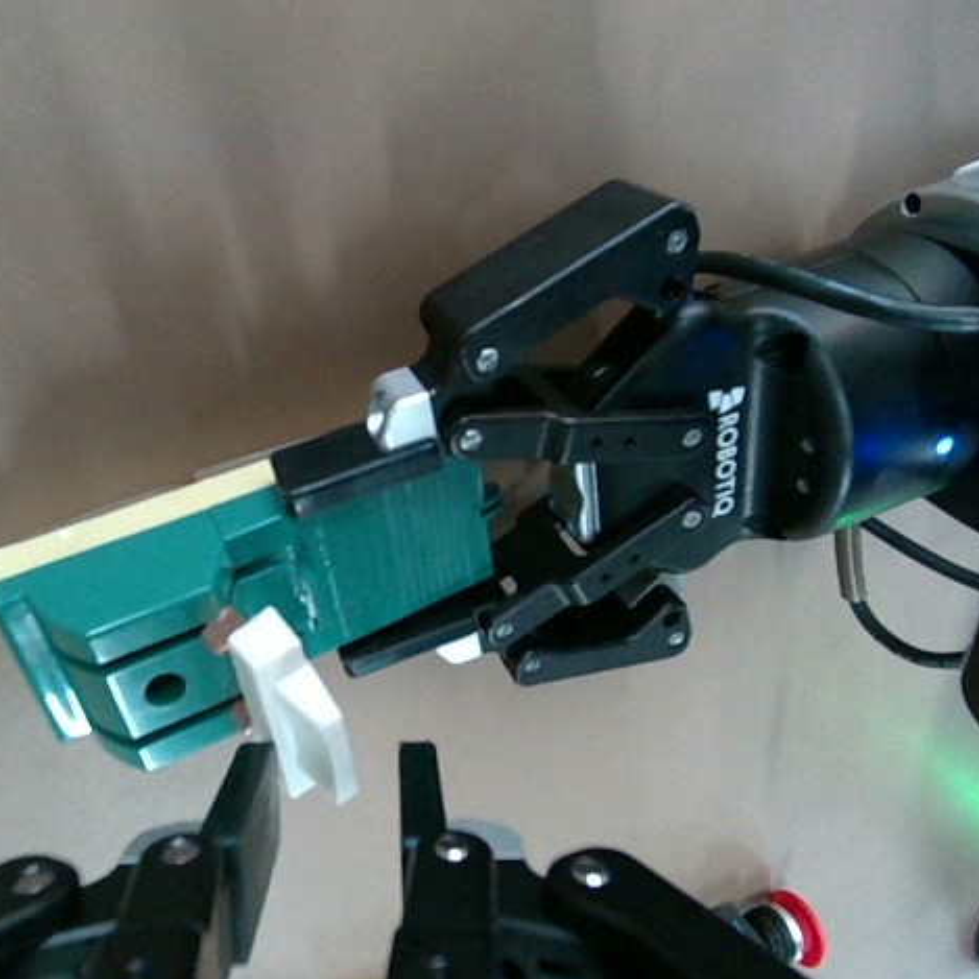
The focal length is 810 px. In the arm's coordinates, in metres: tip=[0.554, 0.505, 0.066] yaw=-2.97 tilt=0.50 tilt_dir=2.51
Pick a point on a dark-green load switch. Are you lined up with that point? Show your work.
Dark-green load switch: at (270, 585)
Where the gripper would land: (252, 601)
Gap right in the picture ≈ -0.001 m
Gap up in the picture ≈ 0.025 m
Picture right, in the arm's axes = (cos(yaw), sin(yaw)) = (cos(-2.97), sin(-2.97)) = (-0.985, -0.171)
Picture up, in the arm's axes = (-sin(yaw), cos(yaw)) = (0.171, -0.985)
Move = gap right × picture right + gap up × picture up = -0.001 × (-0.985, -0.171) + 0.025 × (0.171, -0.985) = (0.005, -0.024) m
New position = tip + move = (0.554, 0.505) + (0.005, -0.024) = (0.559, 0.481) m
Length of the move = √(0.005² + (-0.024)²) = 0.025 m
Lined up (within 0.02 m)? 0.025 ≥ 0.02, so no
